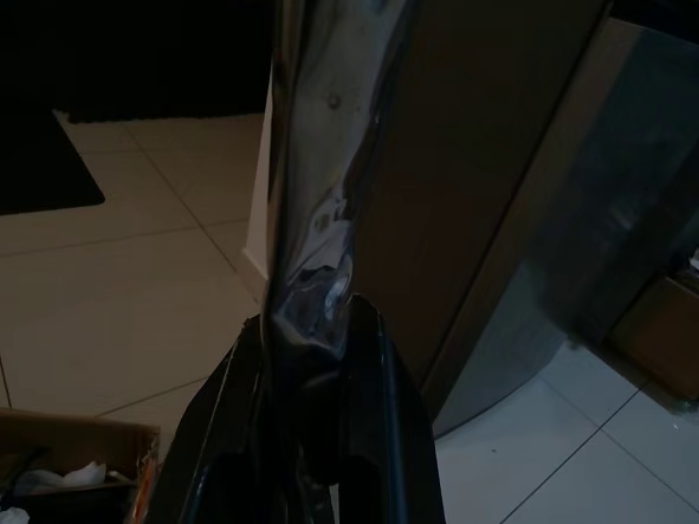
Estimate depth: pixel (543, 351). Answer: 103.8 centimeters
Estimate depth: pixel (429, 344). Answer: 82.0 centimeters
Estimate depth: pixel (253, 277). Answer: 116.3 centimeters
Estimate depth: pixel (440, 411). Answer: 84.1 centimeters
Estimate depth: pixel (5, 361). Answer: 86.7 centimeters
Estimate depth: pixel (506, 192). Answer: 65.2 centimeters
What's the depth to pixel (582, 426)? Answer: 105.2 centimeters
